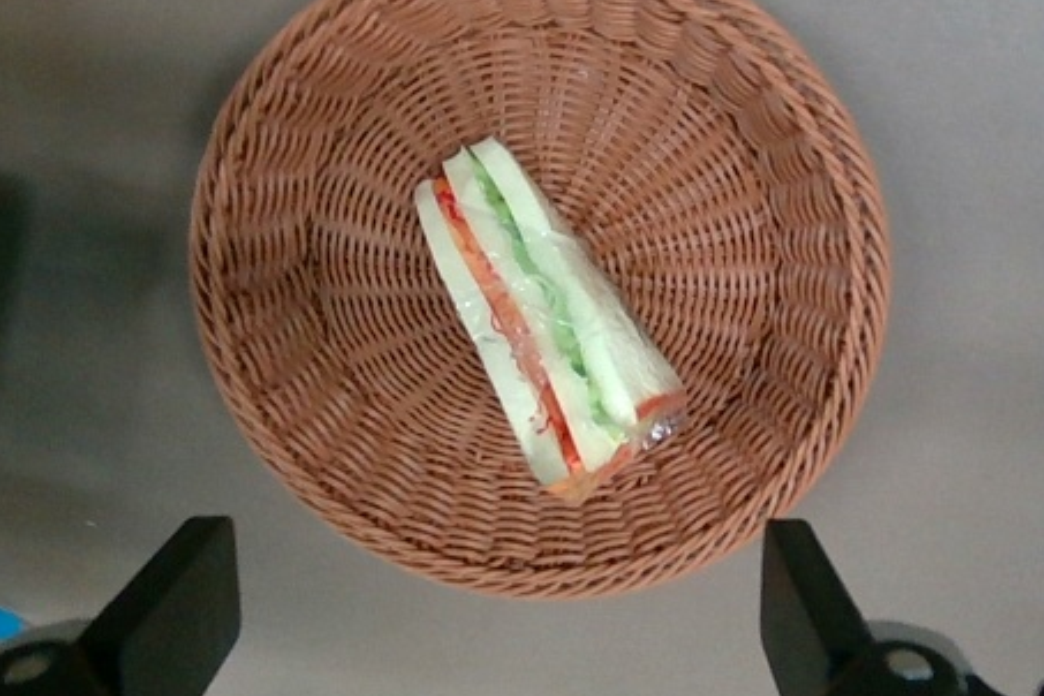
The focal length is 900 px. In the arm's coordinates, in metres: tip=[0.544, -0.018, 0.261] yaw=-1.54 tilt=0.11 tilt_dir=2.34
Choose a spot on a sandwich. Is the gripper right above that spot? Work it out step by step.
Sandwich: pixel (545, 349)
Where the gripper would land: (579, 262)
Offset right in the picture ≈ -0.011 m
Offset up in the picture ≈ -0.026 m
Picture right, in the arm's axes = (cos(yaw), sin(yaw)) = (cos(-1.54), sin(-1.54)) = (0.031, -1.000)
Picture up, in the arm's axes = (-sin(yaw), cos(yaw)) = (1.000, 0.031)
Move = offset right · picture right + offset up · picture up = -0.011 · (0.031, -1.000) + (-0.026) · (1.000, 0.031) = (-0.026, 0.010) m
Target = tip + move = (0.544, -0.018) + (-0.026, 0.010) = (0.518, -0.008) m
Length of the move = √((-0.026)² + 0.010²) = 0.028 m
Lined up (within 0.02 m)? 0.028 ≥ 0.02, so no
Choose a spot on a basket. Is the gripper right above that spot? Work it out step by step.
Basket: pixel (337, 141)
Where the gripper would land: (579, 262)
Offset right in the picture ≈ -0.114 m
Offset up in the picture ≈ 0.039 m
Picture right, in the arm's axes = (cos(yaw), sin(yaw)) = (cos(-1.54), sin(-1.54)) = (0.031, -1.000)
Picture up, in the arm's axes = (-sin(yaw), cos(yaw)) = (1.000, 0.031)
Move = offset right · picture right + offset up · picture up = -0.114 · (0.031, -1.000) + 0.039 · (1.000, 0.031) = (0.035, 0.115) m
Target = tip + move = (0.544, -0.018) + (0.035, 0.115) = (0.579, 0.097) m
Length of the move = √(0.035² + 0.115²) = 0.120 m
Lined up (within 0.02 m)? 0.120 ≥ 0.02, so no
